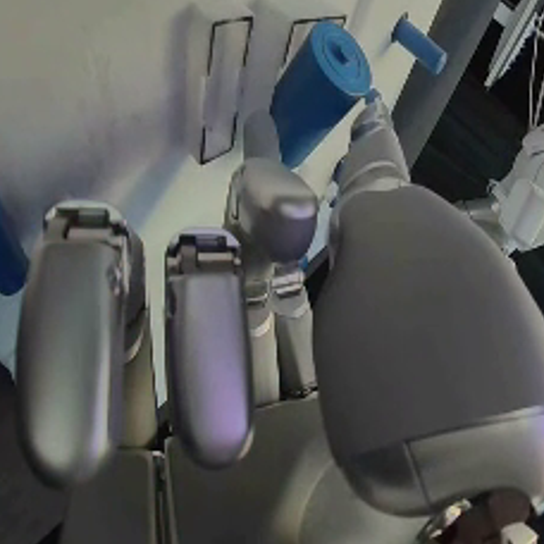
Work out how far the point at (144,144) is from the camera's viewpoint.
1. 12.4 cm 2. 7.8 cm
1

How far does the camera sit from the point at (452,20)?
1. 16.7 cm 2. 30.1 cm 3. 54.0 cm 4. 9.3 cm
2

Can you measure the point at (134,65) to the point at (106,53)?
1.2 cm.

Checking: how far is the point at (521,5) from my camera right now?
1. 94.2 cm 2. 55.9 cm
1

